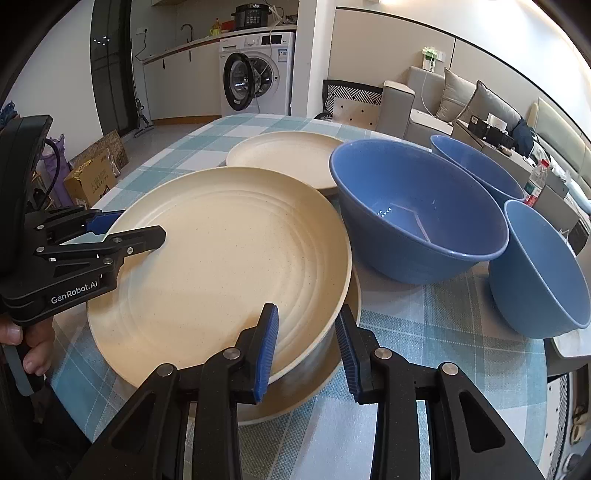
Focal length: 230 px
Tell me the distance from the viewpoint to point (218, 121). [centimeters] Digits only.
48.4
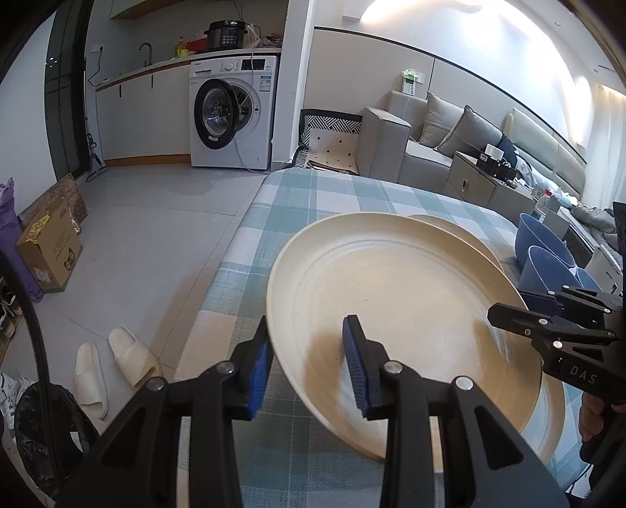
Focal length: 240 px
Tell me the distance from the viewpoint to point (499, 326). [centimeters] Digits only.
13.5
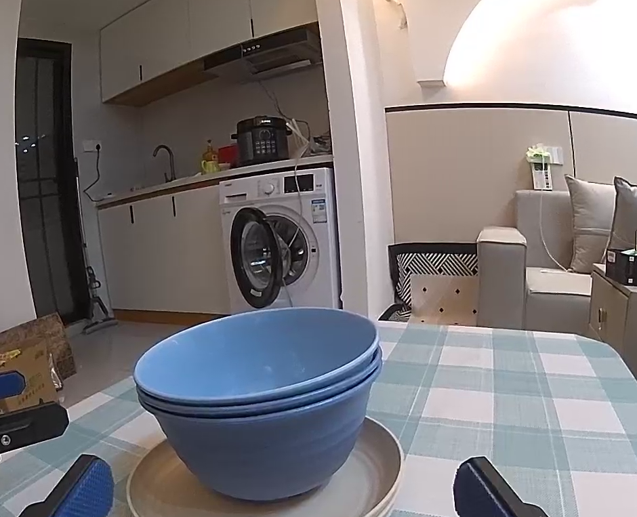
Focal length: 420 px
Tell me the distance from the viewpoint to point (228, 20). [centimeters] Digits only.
218.4
